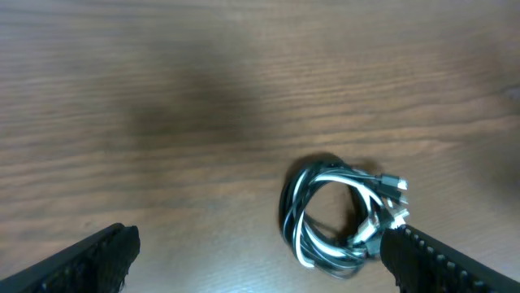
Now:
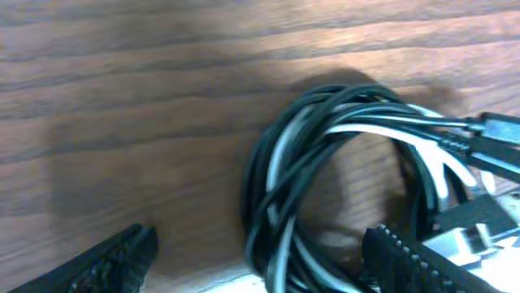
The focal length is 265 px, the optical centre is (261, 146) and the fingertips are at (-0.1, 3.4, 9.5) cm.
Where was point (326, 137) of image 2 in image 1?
[316, 181]
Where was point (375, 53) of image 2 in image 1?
[339, 145]
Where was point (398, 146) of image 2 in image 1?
[350, 187]
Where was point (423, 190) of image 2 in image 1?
[361, 207]
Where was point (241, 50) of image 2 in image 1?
[278, 143]
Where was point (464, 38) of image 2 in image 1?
[382, 140]
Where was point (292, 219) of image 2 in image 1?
[303, 212]
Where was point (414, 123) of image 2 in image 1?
[355, 177]
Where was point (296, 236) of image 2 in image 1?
[304, 220]
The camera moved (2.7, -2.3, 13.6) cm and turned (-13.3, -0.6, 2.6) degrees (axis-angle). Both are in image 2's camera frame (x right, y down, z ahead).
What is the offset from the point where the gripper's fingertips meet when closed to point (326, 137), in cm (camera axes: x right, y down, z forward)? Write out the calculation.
Match in image 1: (316, 181)
Lens distortion: small, but the shift is too small to rely on once the turn is undone
Depth ≈ 9.8 cm
Right of the camera = (x − centre x) × depth / focal length = (326 − 261) × 9.8 / 265 = 2.4 cm
Down from the camera = (y − centre y) × depth / focal length = (137 − 146) × 9.8 / 265 = -0.3 cm
Offset = (right, down, depth) − fingertips = (2.4, -0.3, 9.8) − (-0.1, 3.4, 9.5) = (2.5, -3.7, 0.3) cm
Is that point where the fingertips would close? no
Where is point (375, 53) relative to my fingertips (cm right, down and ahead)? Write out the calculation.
Match in image 1: (339, 145)
Lens distortion: small
Corrected for the turn = (339, 145) rotated by (13.3, 0.6, -2.6) degrees = (343, 78)
Shift in x = 343 − 375 = -32 px
Pixels from centre = 343 − 261 = 82 px
Depth = (focal length × move right − pixels from centre × move ahead) / shift = (265 × 2.7 − 82 × 13.6) / (-32) = (715.5 − 1115.2) / (-32) = -399.7 / (-32) = 12.5 cm
Right of the camera = (x − centre x) × depth / focal length = (375 − 261) × 12.5 / 265 = 5.4 cm
Down from the camera = (y − centre y) × depth / focal length = (53 − 146) × 12.5 / 265 = -4.4 cm
Offset = (right, down, depth) − fingertips = (5.4, -4.4, 12.5) − (-0.1, 3.4, 9.5) = (5.5, -7.8, 3.0) cm
Is that point where the fingertips would close? no
